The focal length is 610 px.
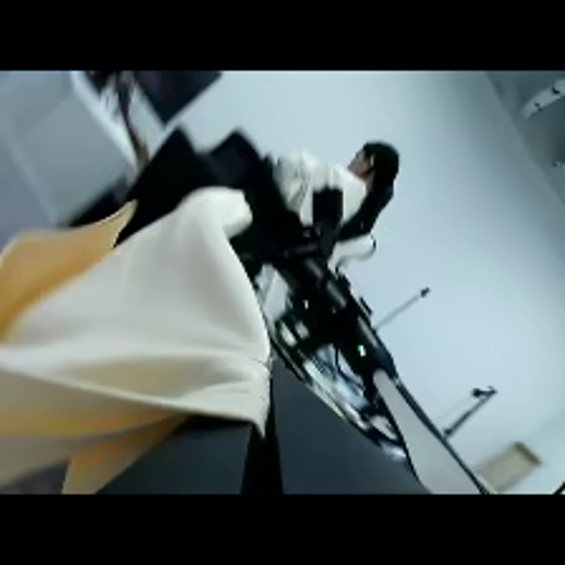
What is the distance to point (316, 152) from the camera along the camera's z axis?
3.75 m

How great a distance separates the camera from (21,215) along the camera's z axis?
111.0 centimetres

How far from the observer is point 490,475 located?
408.6 centimetres
